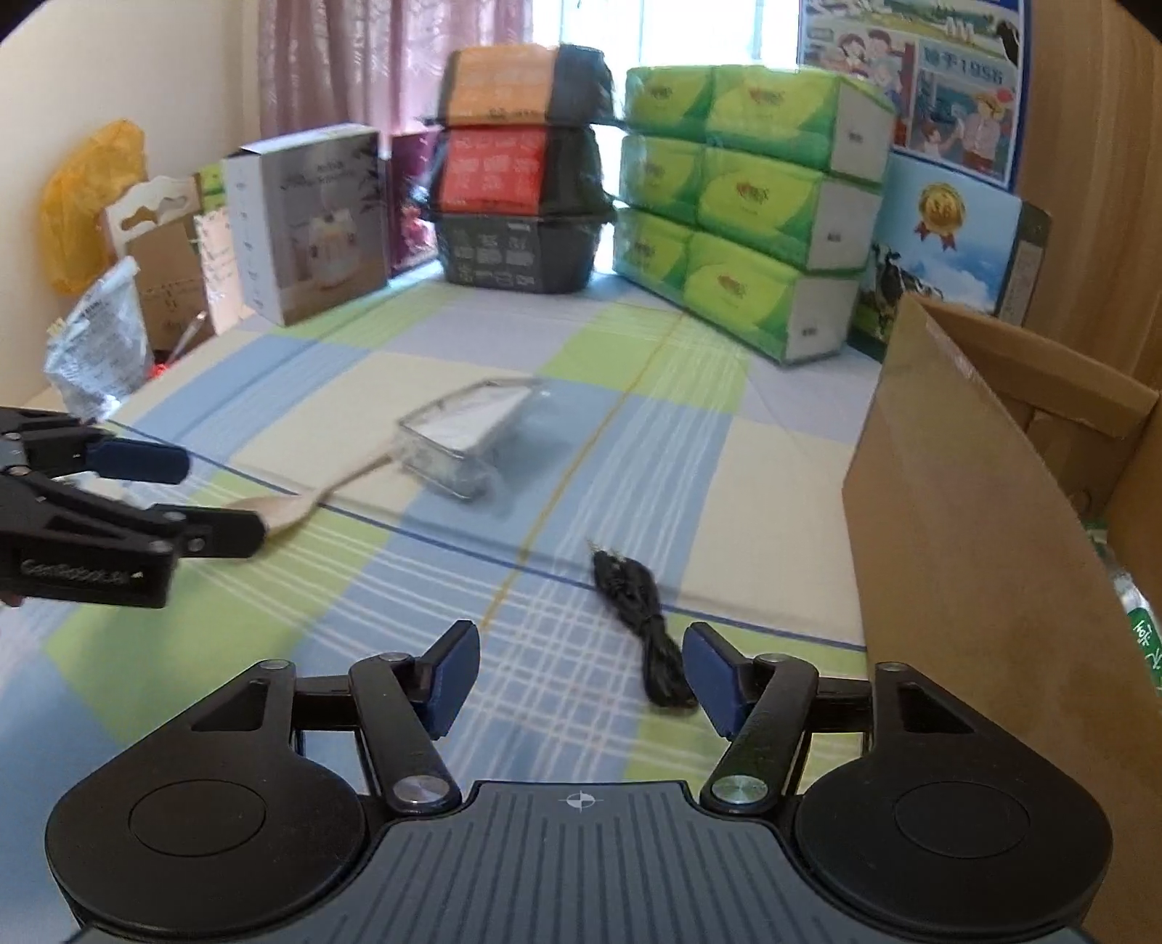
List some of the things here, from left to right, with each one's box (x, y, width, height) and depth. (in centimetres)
1. cardboard box: [127, 214, 87, 145], 85.0 cm
2. cardboard box: [224, 124, 164, 201], 40.7 cm
3. wooden spoon: [227, 445, 167, 93], 26.7 cm
4. cardboard box: [384, 130, 55, 146], 55.0 cm
5. clear plastic container: [395, 378, 150, 122], 26.8 cm
6. black plastic food container: [415, 126, 197, 93], 43.1 cm
7. black plastic food container: [434, 214, 175, 80], 48.1 cm
8. black cable bundle: [593, 550, 104, 159], 22.9 cm
9. green tissue pack: [613, 208, 81, 96], 50.6 cm
10. green tissue pack: [619, 134, 86, 91], 45.0 cm
11. green tissue pack: [625, 66, 89, 75], 39.4 cm
12. green tissue pack: [683, 232, 175, 131], 38.5 cm
13. green tissue pack: [697, 147, 184, 131], 33.5 cm
14. green tissue pack: [704, 65, 191, 119], 28.5 cm
15. cardboard box: [852, 153, 198, 206], 33.9 cm

